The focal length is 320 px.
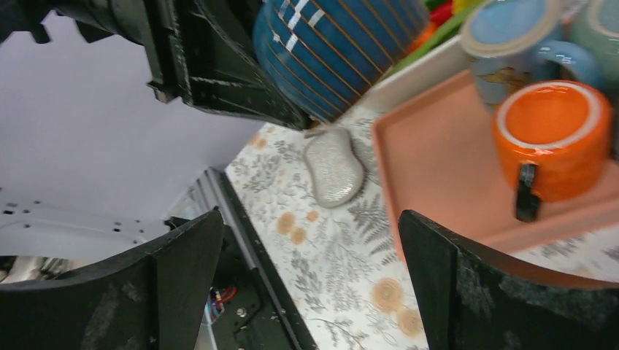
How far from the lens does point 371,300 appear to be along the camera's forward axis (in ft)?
1.28

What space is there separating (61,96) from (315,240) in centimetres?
53.5

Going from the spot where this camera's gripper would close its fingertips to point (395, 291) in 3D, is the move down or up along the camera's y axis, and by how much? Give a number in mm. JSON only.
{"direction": "down", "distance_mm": 117}

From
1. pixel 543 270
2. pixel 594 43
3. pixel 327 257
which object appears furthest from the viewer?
pixel 327 257

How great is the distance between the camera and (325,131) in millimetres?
559

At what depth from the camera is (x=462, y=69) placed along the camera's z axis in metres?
0.44

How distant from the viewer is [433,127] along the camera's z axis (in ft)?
1.41

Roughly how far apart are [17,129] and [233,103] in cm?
60.9

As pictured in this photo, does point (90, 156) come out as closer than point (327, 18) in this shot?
No

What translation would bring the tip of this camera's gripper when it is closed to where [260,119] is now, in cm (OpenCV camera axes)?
(-3.4, -5.8, 6.6)

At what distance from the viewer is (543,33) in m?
0.28

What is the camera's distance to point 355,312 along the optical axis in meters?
0.40

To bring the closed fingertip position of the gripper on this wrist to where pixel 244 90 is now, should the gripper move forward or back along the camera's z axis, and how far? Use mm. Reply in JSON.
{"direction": "forward", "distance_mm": 58}

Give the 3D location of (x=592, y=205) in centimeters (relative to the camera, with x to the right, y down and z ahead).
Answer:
(26.1, 2.5, 29.1)

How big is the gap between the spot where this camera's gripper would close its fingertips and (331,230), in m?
0.33

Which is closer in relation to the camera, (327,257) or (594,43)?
(594,43)

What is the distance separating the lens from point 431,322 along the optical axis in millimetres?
114

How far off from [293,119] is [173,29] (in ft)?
0.29

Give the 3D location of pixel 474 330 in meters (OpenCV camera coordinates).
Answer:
(0.043, 0.040, 0.082)

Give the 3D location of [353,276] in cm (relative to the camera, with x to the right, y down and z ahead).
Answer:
(5.5, 13.1, 42.0)

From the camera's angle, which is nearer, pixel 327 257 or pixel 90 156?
pixel 327 257

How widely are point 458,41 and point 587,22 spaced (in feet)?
0.42

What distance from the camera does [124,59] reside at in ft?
1.90

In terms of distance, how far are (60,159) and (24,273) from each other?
0.73 m

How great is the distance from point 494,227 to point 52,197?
2.726ft

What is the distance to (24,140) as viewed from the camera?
0.59 m

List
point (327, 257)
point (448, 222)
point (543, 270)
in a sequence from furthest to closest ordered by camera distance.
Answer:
point (327, 257) > point (448, 222) > point (543, 270)
